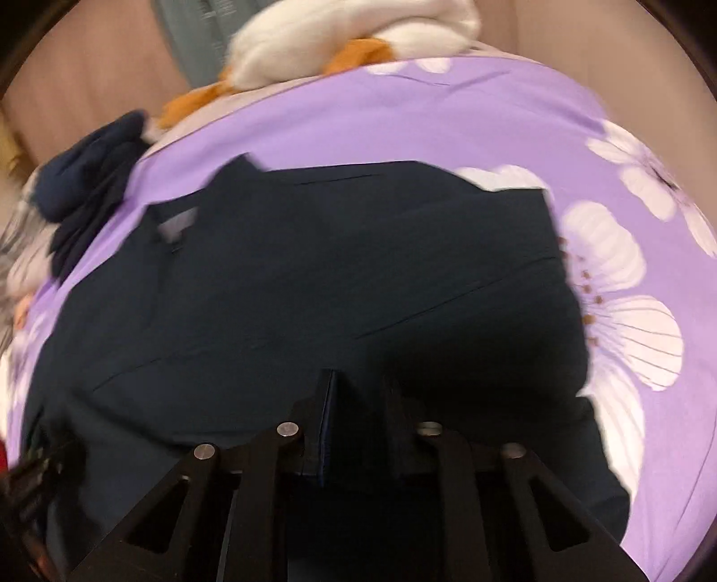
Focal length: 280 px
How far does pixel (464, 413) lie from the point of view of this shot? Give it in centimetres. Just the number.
10.3
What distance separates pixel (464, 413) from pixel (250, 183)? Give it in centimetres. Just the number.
24.3
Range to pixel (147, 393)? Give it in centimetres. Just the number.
14.5
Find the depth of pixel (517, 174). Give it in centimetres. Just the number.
18.6
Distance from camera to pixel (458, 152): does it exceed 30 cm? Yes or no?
No.
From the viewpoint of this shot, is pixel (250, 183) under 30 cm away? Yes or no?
Yes.
